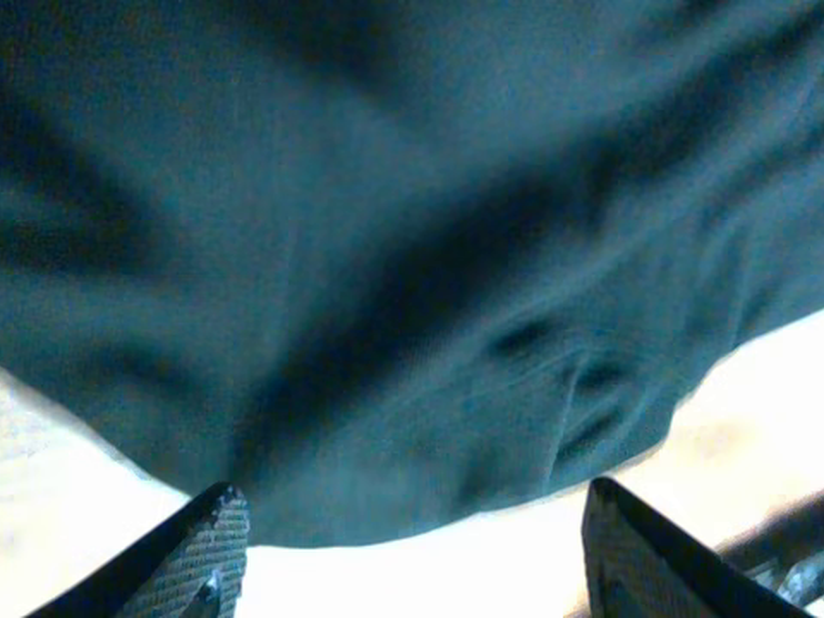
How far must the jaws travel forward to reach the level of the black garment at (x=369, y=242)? 8 centimeters.
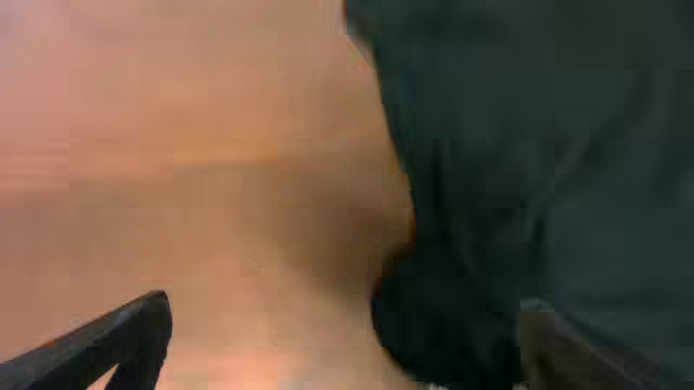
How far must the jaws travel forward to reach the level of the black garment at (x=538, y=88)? 25 centimeters.
